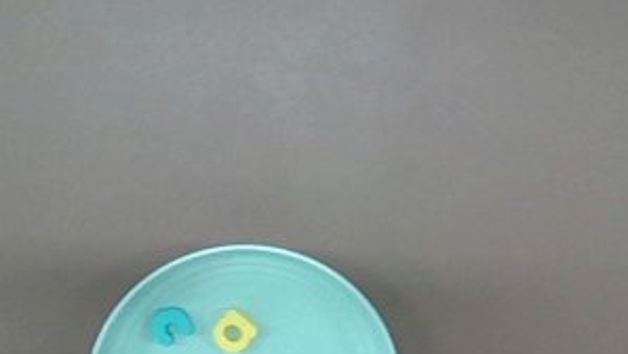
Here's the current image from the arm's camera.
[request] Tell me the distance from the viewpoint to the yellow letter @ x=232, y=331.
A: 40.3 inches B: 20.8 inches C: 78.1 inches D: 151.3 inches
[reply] B
